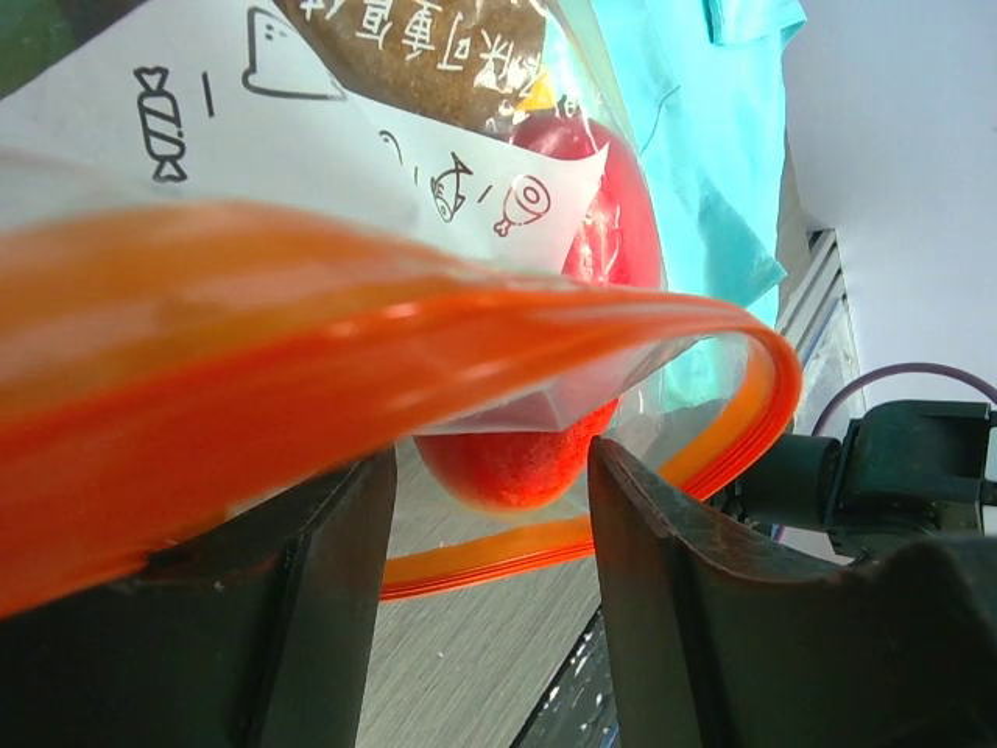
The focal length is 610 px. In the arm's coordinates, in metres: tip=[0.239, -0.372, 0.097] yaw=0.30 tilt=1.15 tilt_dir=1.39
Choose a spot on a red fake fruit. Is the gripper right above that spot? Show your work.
Red fake fruit: pixel (524, 471)
Going straight down, the gripper lands at: (488, 446)
Error right in the picture ≈ 0.010 m
Error up in the picture ≈ -0.006 m
Picture right, in the arm's axes = (cos(yaw), sin(yaw)) = (cos(0.30), sin(0.30)) = (0.955, 0.296)
Picture up, in the arm's axes = (-sin(yaw), cos(yaw)) = (-0.296, 0.955)
Move = error right · picture right + error up · picture up = 0.010 · (0.955, 0.296) + (-0.006) · (-0.296, 0.955) = (0.011, -0.003) m
Goal = tip + move = (0.239, -0.372) + (0.011, -0.003) = (0.250, -0.375) m
Distance to move = √(0.011² + (-0.003)²) = 0.011 m
Lined up (within 0.02 m)? 0.011 < 0.02, so yes
